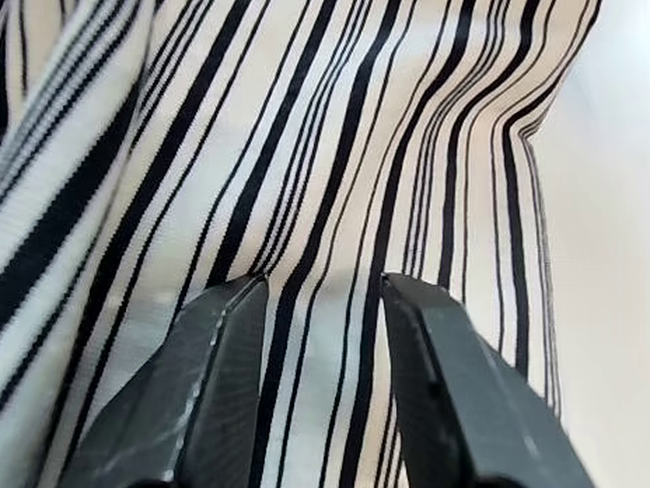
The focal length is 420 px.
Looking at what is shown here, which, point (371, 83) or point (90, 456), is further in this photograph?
point (371, 83)

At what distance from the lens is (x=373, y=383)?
0.101m

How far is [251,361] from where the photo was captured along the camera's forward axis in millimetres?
82

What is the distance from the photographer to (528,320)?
0.120 m

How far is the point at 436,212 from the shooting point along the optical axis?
12.2 centimetres

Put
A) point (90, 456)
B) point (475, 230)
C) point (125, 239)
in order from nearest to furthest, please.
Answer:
point (90, 456) < point (125, 239) < point (475, 230)

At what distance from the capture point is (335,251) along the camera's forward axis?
0.357 feet

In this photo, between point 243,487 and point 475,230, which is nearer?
point 243,487

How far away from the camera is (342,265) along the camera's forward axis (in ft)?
0.356

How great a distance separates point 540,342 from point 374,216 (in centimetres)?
5.9

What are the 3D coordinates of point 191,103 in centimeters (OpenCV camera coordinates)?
(-3.2, -3.4, 10.4)

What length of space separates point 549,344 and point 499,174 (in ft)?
0.171

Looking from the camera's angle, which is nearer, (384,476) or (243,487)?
(243,487)

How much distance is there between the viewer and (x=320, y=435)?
0.315ft

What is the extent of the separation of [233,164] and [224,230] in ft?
0.055

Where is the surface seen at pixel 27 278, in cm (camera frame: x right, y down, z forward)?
(-4.5, 0.5, 6.5)

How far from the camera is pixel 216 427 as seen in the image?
0.061 meters

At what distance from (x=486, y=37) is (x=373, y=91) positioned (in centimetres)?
4.6

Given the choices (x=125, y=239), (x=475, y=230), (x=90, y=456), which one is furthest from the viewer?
(x=475, y=230)

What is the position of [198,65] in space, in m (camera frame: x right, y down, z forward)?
(-0.031, -0.044, 0.106)

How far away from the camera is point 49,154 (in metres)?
0.070

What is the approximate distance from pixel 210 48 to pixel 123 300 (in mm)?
65
